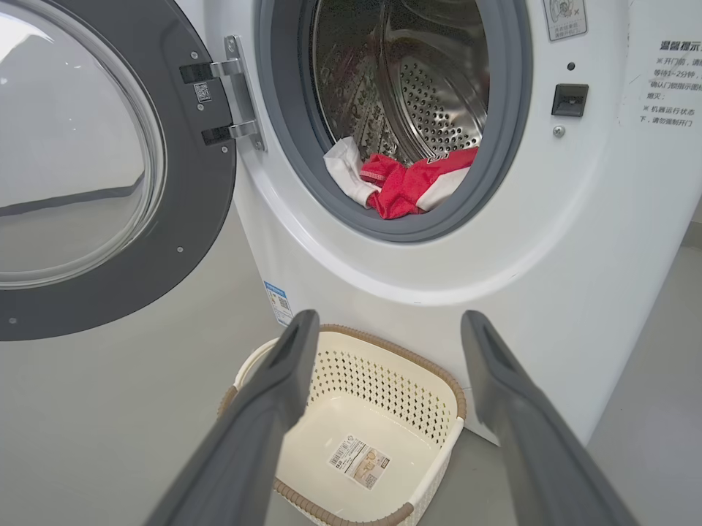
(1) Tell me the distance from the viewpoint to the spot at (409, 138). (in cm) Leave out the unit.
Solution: 71.7
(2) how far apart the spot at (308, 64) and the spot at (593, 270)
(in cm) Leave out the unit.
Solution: 41.7
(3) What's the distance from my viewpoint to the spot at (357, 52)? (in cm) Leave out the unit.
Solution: 67.9
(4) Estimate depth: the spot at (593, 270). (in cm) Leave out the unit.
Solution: 26.8
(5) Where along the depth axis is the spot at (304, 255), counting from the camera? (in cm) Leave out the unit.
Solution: 55.0
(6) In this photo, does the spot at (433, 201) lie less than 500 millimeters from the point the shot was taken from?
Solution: yes
